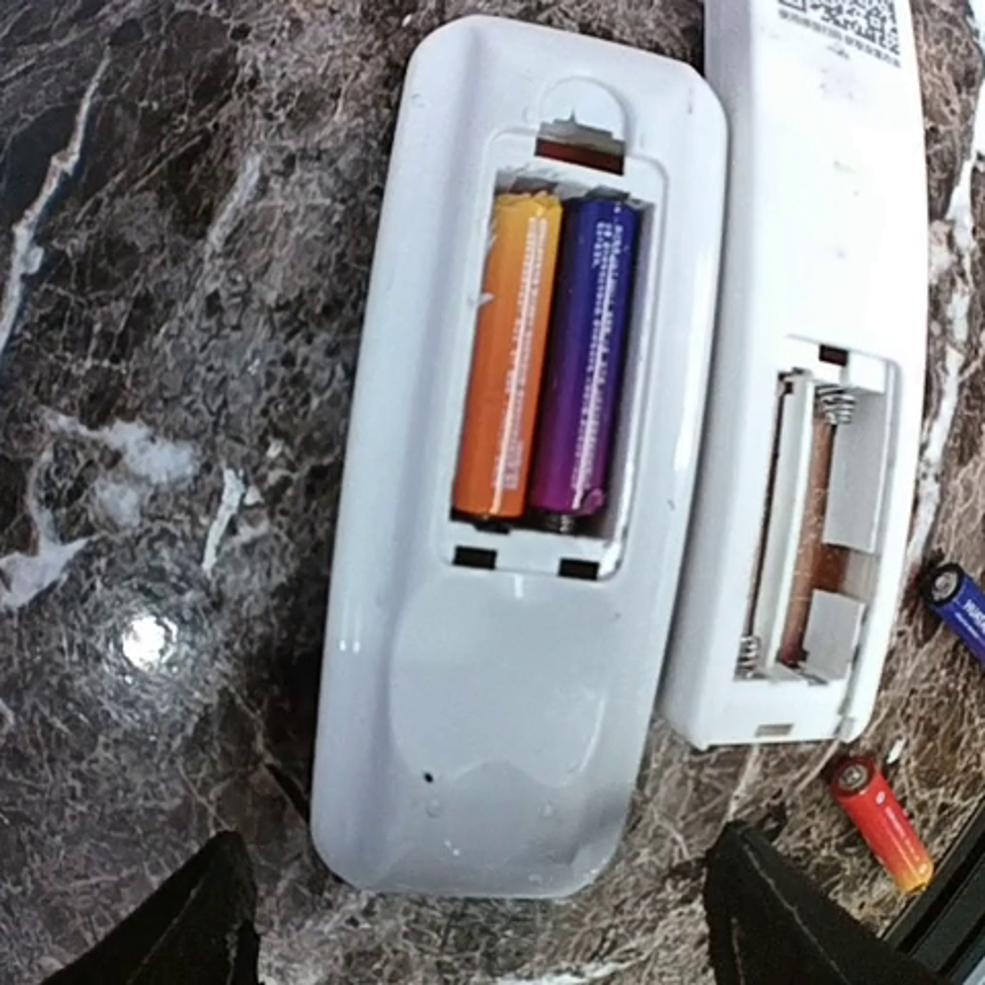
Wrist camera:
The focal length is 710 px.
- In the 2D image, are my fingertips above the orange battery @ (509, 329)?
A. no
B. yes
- A
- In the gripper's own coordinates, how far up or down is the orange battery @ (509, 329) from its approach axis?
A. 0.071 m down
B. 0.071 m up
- B
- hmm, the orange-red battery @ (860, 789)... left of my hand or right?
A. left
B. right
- B
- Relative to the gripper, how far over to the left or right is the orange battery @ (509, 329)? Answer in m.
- 0.003 m to the right
